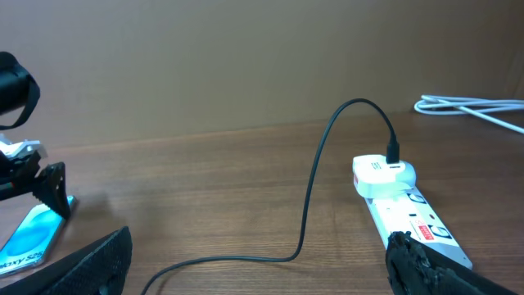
Question: Does the end effector need a leftward or rightward shift to align with the phone?
Answer: left

Question: Up or down, and how much, to bring the fingers in line with the phone in the wrist camera picture? Give it in mm.
Answer: 203 mm down

Question: how far forward along the tool axis is the phone relative to the finger tips
Give it in mm.
Answer: 189 mm

